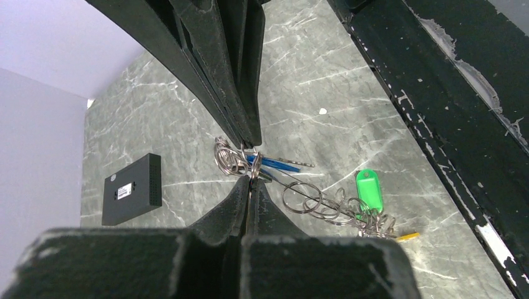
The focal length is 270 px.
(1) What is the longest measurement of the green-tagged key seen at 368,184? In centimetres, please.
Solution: Around 4 centimetres.
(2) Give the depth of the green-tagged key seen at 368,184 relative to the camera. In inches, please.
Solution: Around 11 inches.
